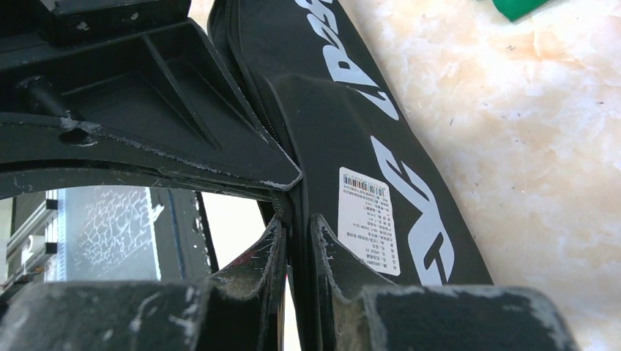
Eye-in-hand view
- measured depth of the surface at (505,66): 29.3 centimeters
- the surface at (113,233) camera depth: 63.0 centimeters
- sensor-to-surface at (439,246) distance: 21.1 centimeters
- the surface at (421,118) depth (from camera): 33.0 centimeters
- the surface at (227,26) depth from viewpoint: 17.9 centimeters
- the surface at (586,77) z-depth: 25.8 centimeters
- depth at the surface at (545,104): 27.1 centimeters
